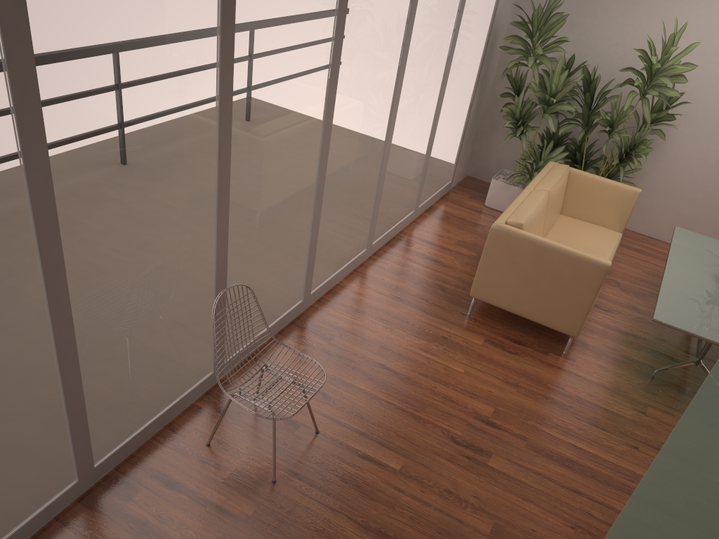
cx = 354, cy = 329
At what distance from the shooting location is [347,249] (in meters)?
4.92

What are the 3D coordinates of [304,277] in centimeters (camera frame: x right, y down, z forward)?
(-36, -37, 440)

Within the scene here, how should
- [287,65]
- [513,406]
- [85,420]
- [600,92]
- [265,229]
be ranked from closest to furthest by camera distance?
[85,420], [287,65], [265,229], [513,406], [600,92]

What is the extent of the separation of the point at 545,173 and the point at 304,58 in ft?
9.64

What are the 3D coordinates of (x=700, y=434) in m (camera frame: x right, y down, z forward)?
(1.27, 0.38, 2.27)

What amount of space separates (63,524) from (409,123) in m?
3.79

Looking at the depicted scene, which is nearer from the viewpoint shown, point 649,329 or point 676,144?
point 649,329

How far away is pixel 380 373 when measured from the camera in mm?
4177

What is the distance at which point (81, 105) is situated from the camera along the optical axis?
85.5 inches

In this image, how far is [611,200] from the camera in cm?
562

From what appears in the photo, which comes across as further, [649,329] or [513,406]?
[649,329]

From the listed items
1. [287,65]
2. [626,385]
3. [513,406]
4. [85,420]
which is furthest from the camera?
[626,385]

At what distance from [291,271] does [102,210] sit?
1.81 meters

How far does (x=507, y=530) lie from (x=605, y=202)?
11.7ft

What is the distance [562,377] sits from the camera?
444 cm

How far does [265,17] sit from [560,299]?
2.78m

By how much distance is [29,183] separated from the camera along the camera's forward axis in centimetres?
210

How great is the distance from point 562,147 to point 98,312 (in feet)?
16.4

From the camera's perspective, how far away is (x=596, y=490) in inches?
142

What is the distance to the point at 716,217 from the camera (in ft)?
20.8

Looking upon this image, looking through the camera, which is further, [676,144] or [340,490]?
[676,144]

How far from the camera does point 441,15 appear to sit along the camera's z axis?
4.72 m

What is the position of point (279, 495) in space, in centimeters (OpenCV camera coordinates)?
(-40, 87, 325)
